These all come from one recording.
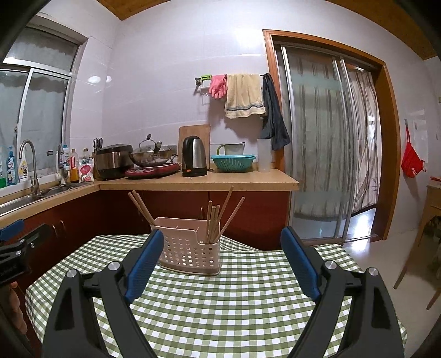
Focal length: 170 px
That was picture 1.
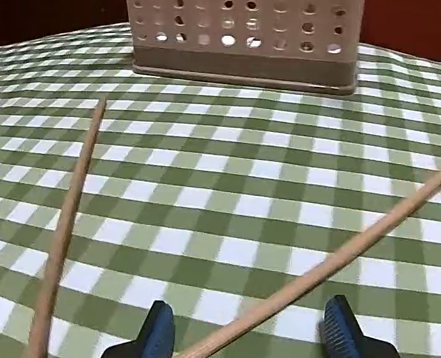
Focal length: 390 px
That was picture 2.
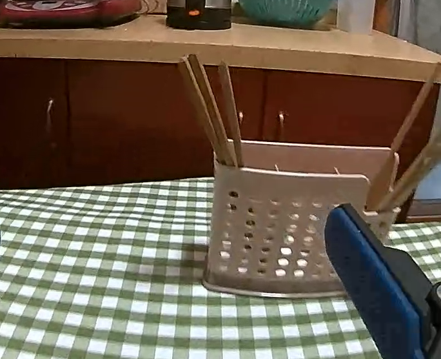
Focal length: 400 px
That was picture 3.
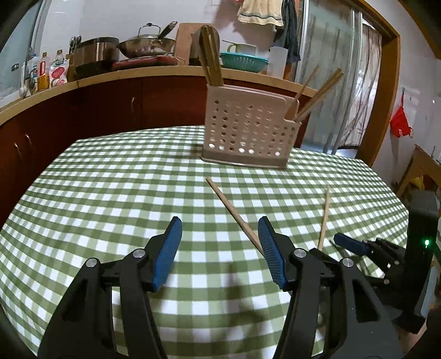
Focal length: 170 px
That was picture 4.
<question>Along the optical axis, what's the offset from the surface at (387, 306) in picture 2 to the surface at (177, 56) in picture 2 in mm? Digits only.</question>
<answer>161</answer>
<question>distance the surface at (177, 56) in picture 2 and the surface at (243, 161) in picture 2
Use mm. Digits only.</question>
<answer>129</answer>
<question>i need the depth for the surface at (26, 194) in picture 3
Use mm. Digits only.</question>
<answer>542</answer>
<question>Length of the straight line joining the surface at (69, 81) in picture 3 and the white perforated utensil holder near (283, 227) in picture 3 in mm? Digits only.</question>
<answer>512</answer>
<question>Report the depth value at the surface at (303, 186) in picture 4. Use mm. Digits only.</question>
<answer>298</answer>
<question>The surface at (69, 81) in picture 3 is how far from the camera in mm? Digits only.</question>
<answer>676</answer>
